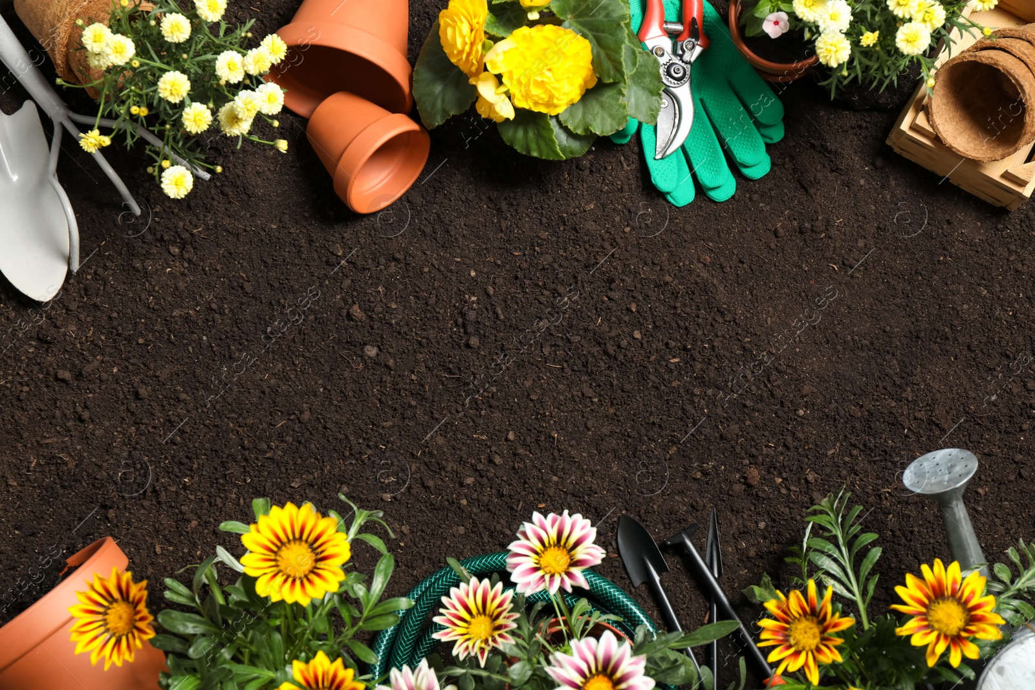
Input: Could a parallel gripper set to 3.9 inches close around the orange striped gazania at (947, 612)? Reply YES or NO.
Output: YES
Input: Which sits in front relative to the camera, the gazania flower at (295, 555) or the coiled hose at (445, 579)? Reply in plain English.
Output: The gazania flower is nearer.
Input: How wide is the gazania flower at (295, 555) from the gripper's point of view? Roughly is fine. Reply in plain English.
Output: About 3 inches, judging by the image.
